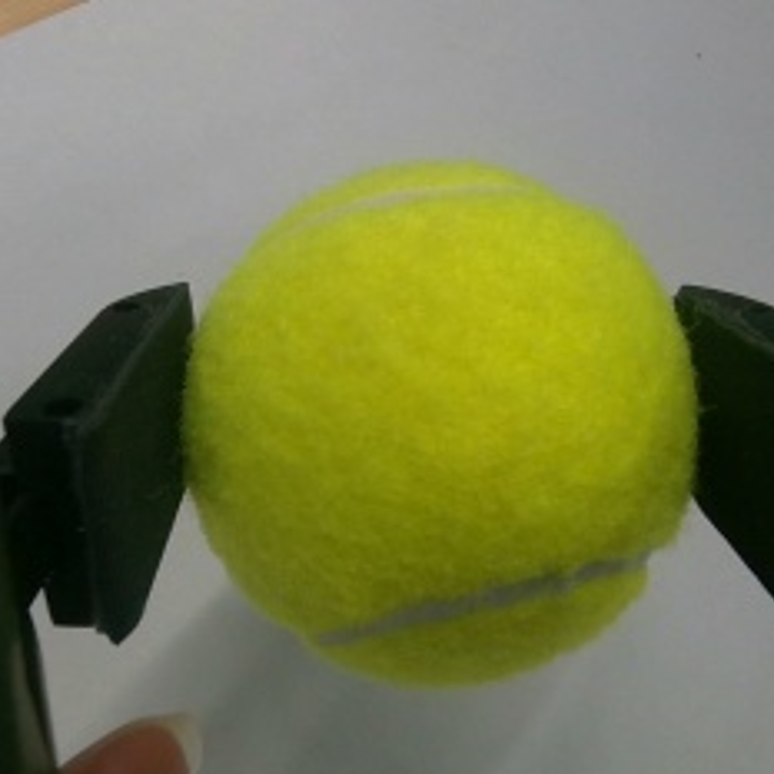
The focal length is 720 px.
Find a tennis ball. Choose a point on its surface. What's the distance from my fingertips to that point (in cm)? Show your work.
Where the fingertips would meet: pixel (416, 367), depth ~ 10.8 cm
Tennis ball: pixel (440, 423), depth ~ 7.9 cm
Forward = object depth - fingertip depth = 7.9 - 10.8 = -2.9 cm
Right of the fingertips ~ 0.1 cm
Down from the fingertips ~ 0.7 cm
Straight-line distance = sqrt(forward**2 + right**2 + down**2) = sqrt((-2.9)**2 + 0.1**2 + 0.7**2) = 3.0 cm
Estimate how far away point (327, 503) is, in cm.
8.4
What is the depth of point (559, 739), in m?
0.157
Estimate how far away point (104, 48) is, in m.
0.232
